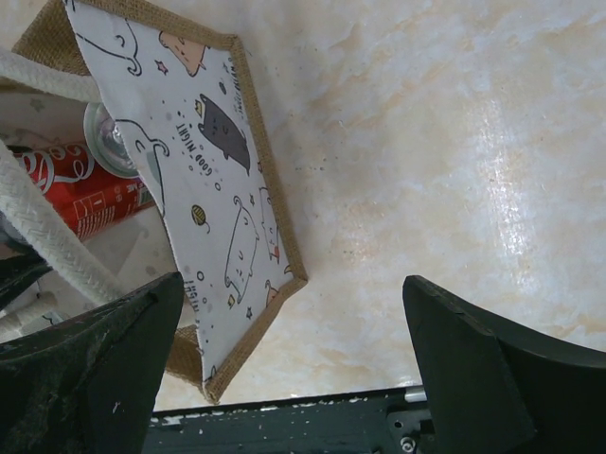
**Using depth, how far is point (x=48, y=159) from point (x=498, y=240)?**
About 0.316 meters

**What's the camera depth reading for point (x=126, y=103)?**
About 0.178 meters

**I need to know which of point (x=403, y=133) and point (x=48, y=159) is farther from the camera.**
Point (x=403, y=133)

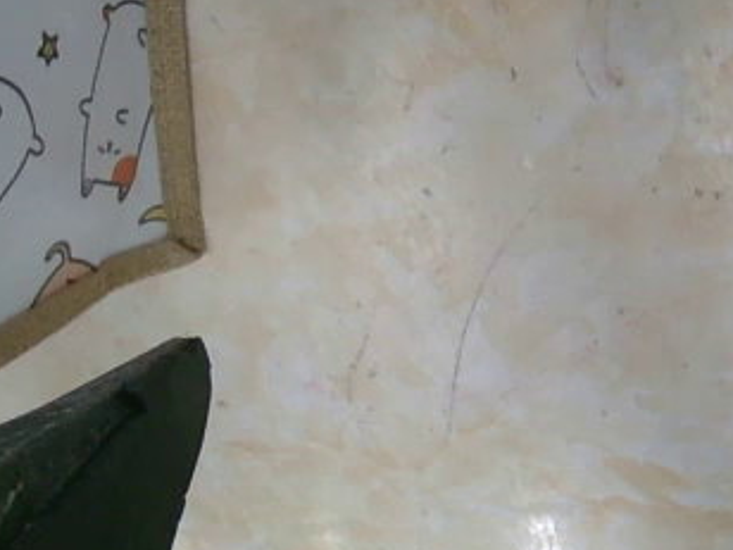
**Using depth, how far is point (x=410, y=46) from point (x=555, y=258)?**
About 0.079 meters

**What's the camera depth reading for point (x=170, y=115)?**
About 0.326 meters

**I need to know which of point (x=291, y=91) and point (x=184, y=384) is farther from the camera.**
Point (x=291, y=91)

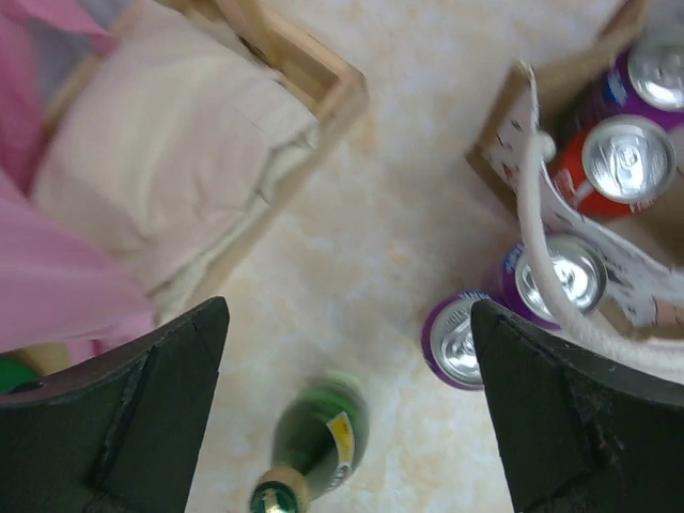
**Using depth, how far is point (x=569, y=146) from point (x=342, y=221)?**
About 0.199 meters

**What's the camera depth reading for point (x=70, y=406)?**
About 0.067 meters

**I need to know which of point (x=16, y=172) and point (x=569, y=146) is farther from the camera.**
Point (x=16, y=172)

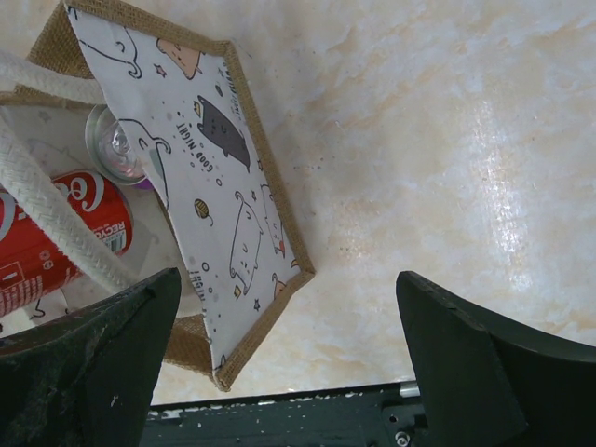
**Using depth, how far is point (x=246, y=395) from point (x=68, y=329)?**
About 0.356 meters

**What's the camera depth reading for point (x=381, y=267)?**
About 0.323 meters

**I need to know which of point (x=68, y=329) and point (x=246, y=395) is farther from the camera.**
Point (x=246, y=395)

